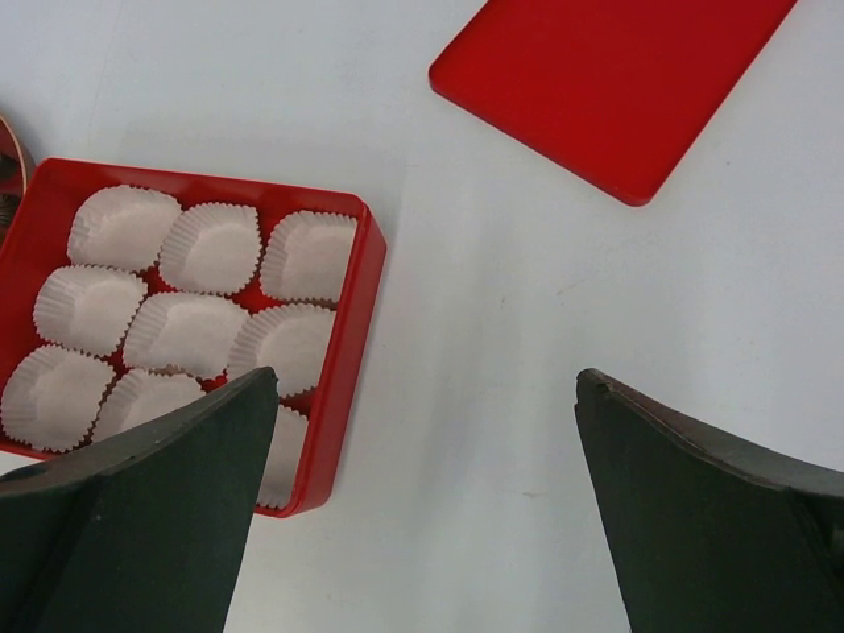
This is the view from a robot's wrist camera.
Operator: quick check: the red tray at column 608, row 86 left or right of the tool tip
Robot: right
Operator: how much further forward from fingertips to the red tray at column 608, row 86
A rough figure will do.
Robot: 30 cm
